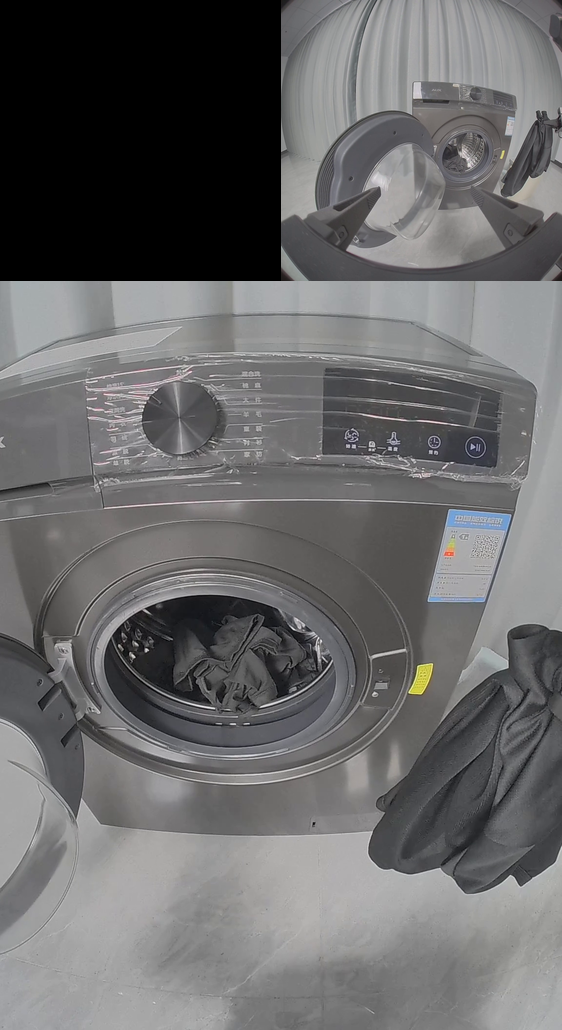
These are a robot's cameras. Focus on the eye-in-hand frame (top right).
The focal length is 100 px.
- Now find how far the open door at <372, 168> is from the spot at <408, 127>. A rough figure will do. Tell me briefly.
- Somewhere around 135 millimeters.
- How far into the scene is the open door at <372, 168>, counting from the camera? A rough figure will do. Answer in a sentence.
- It's 173 millimeters away.
- How much further from the camera does the spot at <450, 185> appear to be than the spot at <414, 130>? A rough figure will do. Tell me briefly.
- Approximately 267 millimeters.
- How far is the spot at <417, 143> from me, looking through this camera? A rough figure will do. Answer in a sentence.
- The spot at <417, 143> sits about 311 millimeters away.
- I'd like the distance from the camera to the spot at <445, 169>. A rough figure will do. Tell me briefly.
- Maybe 573 millimeters.
